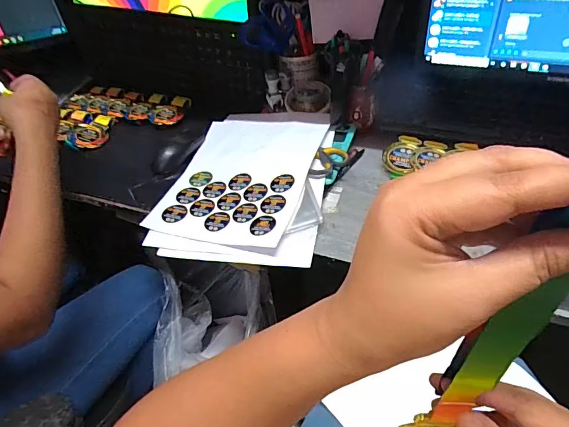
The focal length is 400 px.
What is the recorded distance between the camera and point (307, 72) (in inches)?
29.59

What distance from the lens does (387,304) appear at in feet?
0.546

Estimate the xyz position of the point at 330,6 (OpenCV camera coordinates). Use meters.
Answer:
(0.077, -0.346, 0.672)

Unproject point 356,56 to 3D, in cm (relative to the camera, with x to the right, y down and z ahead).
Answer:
(11.6, -25.0, 64.1)

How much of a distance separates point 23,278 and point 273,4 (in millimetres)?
540

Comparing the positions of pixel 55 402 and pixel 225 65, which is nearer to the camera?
pixel 55 402

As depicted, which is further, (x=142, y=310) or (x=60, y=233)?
(x=142, y=310)

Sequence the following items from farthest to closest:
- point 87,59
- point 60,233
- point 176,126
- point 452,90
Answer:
point 87,59 → point 176,126 → point 452,90 → point 60,233

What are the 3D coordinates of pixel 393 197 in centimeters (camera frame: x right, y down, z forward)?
(4.6, -0.7, 16.8)

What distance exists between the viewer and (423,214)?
6.11 inches

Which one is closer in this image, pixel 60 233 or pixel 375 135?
pixel 60 233

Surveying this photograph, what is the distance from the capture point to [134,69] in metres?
0.859

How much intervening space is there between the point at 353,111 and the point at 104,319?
0.537 m

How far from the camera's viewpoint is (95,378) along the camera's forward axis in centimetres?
64.3

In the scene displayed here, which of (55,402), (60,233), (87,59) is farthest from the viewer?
(87,59)

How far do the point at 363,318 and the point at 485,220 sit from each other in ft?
0.218

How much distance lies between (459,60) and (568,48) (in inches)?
5.91

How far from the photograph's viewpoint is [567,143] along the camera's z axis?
607 millimetres

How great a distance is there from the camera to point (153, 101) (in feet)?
2.706

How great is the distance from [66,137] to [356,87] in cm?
51.9

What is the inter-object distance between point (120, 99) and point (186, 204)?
1.254 ft

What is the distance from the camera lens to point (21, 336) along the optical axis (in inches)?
21.93

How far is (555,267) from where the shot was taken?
0.514 feet
